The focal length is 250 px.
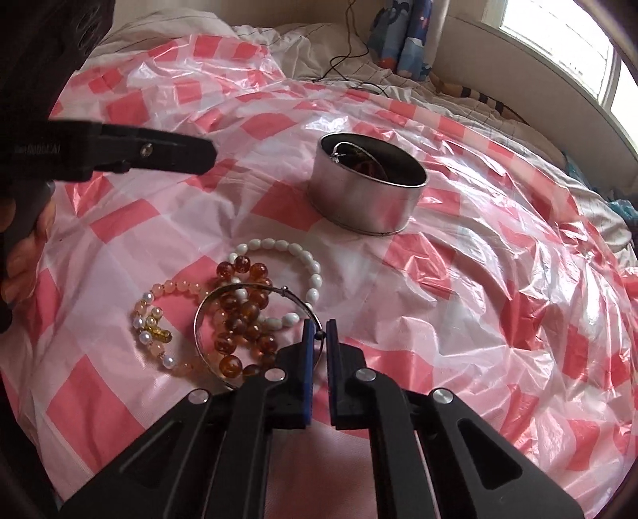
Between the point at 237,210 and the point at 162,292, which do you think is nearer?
the point at 162,292

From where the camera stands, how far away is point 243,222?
0.597 ft

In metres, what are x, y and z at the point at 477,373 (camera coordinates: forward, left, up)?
(0.117, -0.096, -0.064)

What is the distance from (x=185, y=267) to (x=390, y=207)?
15.0 centimetres

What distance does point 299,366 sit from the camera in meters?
0.086

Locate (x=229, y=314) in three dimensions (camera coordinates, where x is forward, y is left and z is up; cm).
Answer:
(13.1, 5.1, -2.6)

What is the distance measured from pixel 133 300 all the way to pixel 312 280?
11.4 centimetres

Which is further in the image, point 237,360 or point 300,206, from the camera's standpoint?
point 300,206

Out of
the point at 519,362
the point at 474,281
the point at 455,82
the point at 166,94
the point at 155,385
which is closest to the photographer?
the point at 155,385

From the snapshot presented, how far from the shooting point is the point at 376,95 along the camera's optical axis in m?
0.448

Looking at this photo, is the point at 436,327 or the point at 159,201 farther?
the point at 159,201

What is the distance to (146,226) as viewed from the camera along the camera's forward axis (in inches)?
5.98

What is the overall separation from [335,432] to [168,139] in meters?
0.146

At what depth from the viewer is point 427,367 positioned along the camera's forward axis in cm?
12.0

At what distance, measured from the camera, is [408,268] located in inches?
6.50

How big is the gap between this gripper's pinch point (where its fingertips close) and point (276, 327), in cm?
2.6

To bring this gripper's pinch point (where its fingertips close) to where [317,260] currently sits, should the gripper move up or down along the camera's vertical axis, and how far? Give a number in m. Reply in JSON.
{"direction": "up", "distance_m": 0.041}

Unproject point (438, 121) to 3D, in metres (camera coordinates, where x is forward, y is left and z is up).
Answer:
(0.399, -0.245, 0.304)

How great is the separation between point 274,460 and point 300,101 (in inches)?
17.97

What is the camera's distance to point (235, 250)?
6.50 inches

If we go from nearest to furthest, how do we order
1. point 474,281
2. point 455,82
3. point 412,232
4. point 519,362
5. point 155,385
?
point 155,385
point 519,362
point 474,281
point 412,232
point 455,82

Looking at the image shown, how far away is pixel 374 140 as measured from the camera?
0.219 meters

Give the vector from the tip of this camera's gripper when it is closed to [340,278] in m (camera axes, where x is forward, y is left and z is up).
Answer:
(0.027, -0.012, 0.030)

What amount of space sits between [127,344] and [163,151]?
0.327 ft

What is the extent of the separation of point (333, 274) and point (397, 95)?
2.203 feet

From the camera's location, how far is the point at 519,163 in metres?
0.331

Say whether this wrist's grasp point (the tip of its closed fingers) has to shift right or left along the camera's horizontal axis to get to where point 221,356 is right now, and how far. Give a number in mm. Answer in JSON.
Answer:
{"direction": "left", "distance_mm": 52}
